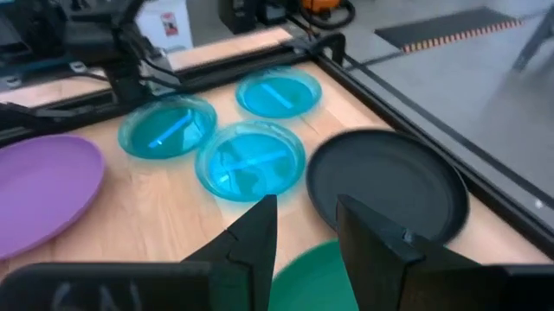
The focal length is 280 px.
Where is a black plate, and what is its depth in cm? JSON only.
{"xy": [387, 183], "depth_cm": 37.6}
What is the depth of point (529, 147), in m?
1.604
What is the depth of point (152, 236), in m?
0.332
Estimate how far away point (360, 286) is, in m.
0.082
